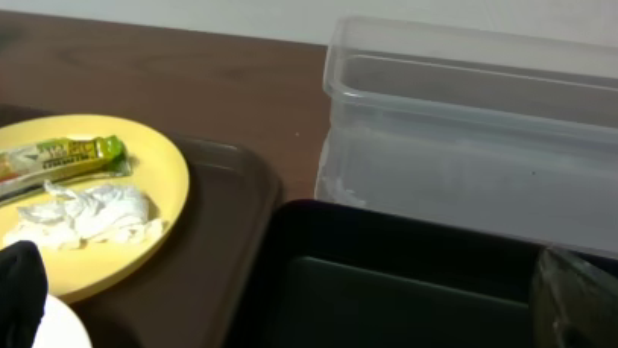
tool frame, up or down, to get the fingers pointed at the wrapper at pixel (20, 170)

down

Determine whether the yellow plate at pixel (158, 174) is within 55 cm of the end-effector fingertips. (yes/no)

yes

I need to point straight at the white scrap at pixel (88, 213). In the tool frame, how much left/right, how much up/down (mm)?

125 left; 122 down

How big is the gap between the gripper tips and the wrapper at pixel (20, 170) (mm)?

306

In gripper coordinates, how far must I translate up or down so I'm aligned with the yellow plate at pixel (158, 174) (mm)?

129 down

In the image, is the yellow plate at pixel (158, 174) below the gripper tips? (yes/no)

no

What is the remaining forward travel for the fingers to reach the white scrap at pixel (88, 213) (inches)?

7.3

